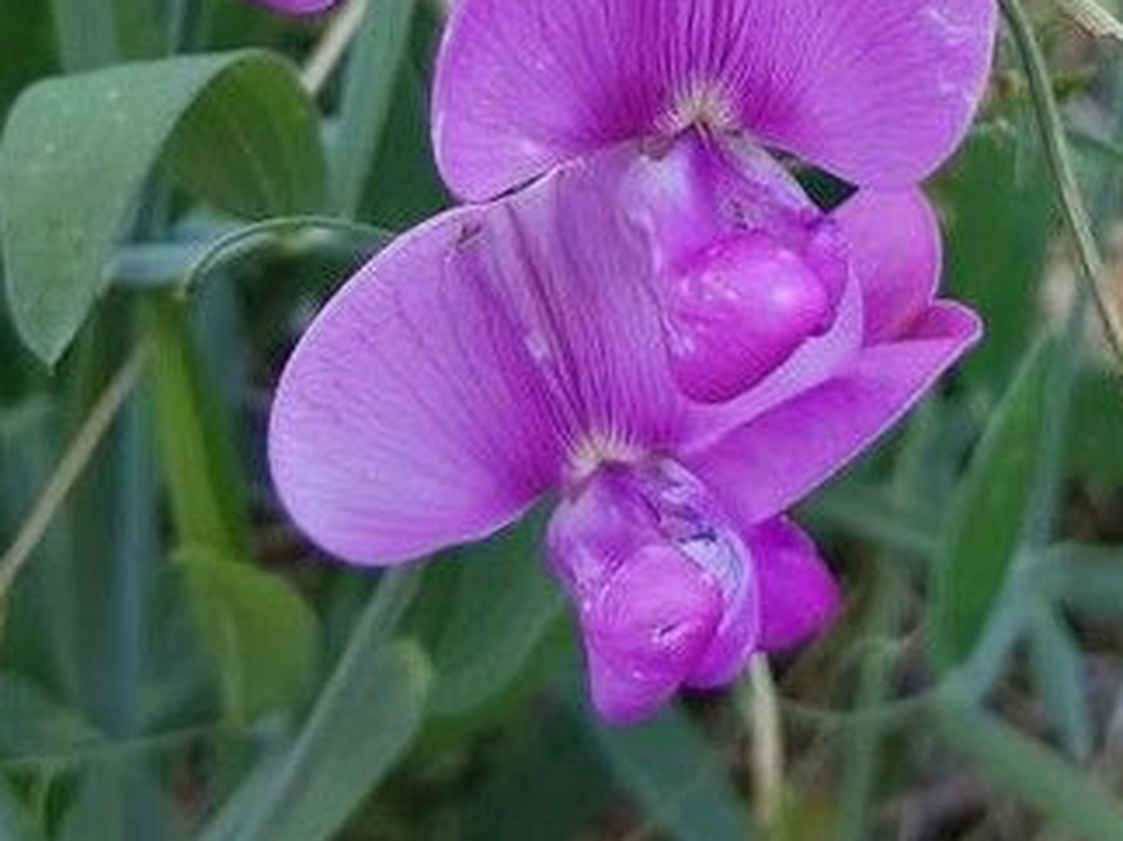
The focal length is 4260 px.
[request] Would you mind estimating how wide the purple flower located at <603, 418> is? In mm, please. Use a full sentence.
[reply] Edge to edge, the purple flower located at <603, 418> spans 28 mm.
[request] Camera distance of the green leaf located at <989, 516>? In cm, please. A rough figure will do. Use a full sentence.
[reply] The range from the camera to the green leaf located at <989, 516> is 24 cm.
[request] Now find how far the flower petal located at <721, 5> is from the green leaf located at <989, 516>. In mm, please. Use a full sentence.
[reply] A straight line from the green leaf located at <989, 516> to the flower petal located at <721, 5> would be 64 mm long.
